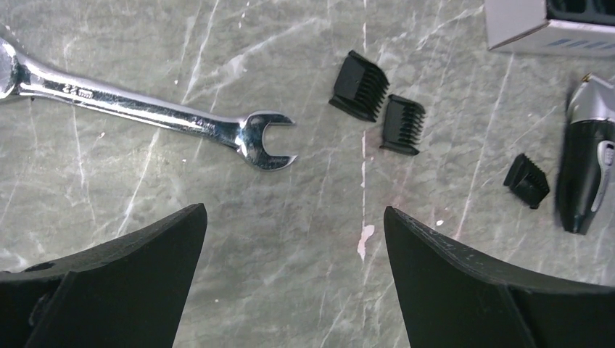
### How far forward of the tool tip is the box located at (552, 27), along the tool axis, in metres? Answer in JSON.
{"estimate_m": 0.200}

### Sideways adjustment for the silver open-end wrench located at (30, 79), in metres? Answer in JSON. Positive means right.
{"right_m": -0.168}

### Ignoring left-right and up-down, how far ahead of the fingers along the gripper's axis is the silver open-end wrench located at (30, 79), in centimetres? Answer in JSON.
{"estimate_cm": 8.7}

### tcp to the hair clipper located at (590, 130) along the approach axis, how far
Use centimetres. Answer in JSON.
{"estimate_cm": 17.2}

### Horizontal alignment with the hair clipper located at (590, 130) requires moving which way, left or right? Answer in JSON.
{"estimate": "right"}

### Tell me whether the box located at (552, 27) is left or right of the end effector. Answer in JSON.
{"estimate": "right"}

